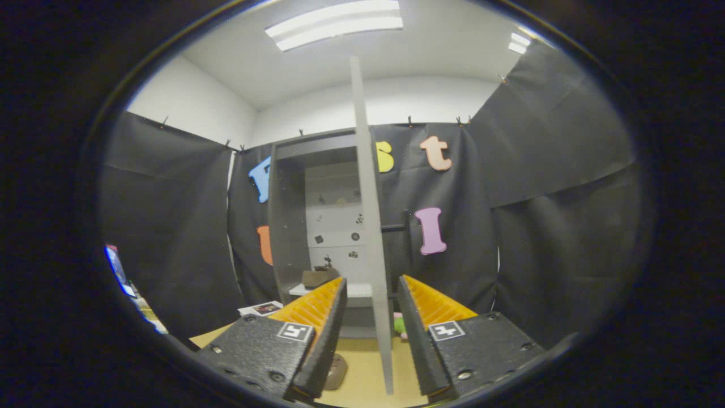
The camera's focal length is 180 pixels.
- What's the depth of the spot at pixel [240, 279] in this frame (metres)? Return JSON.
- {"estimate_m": 0.752}
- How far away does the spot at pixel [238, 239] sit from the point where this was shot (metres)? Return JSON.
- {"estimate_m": 0.799}
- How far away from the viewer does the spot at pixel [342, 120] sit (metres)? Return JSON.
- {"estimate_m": 0.991}
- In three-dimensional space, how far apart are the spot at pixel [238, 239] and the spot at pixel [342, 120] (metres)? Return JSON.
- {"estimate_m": 1.001}
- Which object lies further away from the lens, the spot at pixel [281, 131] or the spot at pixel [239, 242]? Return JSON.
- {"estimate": "spot at pixel [281, 131]"}
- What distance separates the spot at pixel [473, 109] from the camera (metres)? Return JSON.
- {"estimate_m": 0.923}
